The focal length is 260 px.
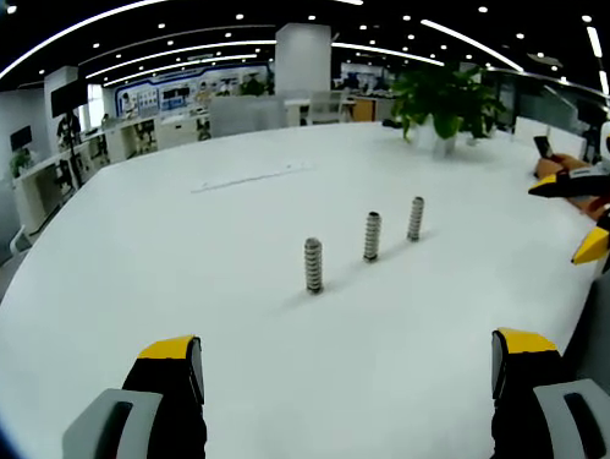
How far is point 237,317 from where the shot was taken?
0.752ft

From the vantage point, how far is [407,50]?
507.2cm

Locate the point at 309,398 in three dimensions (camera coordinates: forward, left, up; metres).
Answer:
(0.158, 0.001, -0.121)

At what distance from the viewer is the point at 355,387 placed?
163 mm

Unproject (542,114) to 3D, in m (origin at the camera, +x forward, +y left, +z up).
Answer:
(3.598, -5.341, 2.642)

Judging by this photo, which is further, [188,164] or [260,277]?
[188,164]

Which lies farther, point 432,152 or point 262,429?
point 432,152

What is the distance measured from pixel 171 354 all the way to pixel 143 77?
26.883ft

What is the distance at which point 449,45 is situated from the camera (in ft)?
15.139

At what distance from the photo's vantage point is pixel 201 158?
0.734m

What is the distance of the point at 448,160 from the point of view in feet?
2.094

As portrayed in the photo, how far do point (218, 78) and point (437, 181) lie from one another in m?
6.850

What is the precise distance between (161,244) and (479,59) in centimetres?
756.1

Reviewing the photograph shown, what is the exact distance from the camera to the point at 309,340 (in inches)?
8.05

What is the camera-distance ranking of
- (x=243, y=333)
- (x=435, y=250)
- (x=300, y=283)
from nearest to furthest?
(x=243, y=333) < (x=300, y=283) < (x=435, y=250)

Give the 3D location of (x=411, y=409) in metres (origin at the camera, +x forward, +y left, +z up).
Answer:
(0.139, -0.069, -0.129)

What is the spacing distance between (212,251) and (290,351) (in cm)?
18.1

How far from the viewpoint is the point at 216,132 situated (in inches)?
51.51

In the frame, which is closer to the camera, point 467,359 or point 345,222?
point 467,359

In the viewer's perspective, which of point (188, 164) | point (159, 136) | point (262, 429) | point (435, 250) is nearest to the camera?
point (262, 429)

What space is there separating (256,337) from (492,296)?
0.239 m

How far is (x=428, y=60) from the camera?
5.064 meters

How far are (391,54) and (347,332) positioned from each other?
7.099 metres
